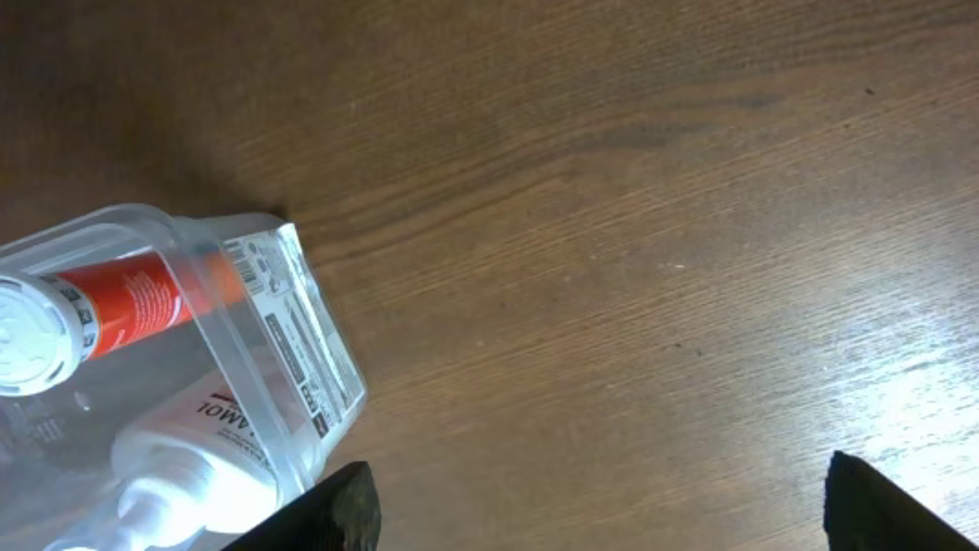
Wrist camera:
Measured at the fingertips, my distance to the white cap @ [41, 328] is 16.0 centimetres.
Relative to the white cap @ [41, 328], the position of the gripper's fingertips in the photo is lower.
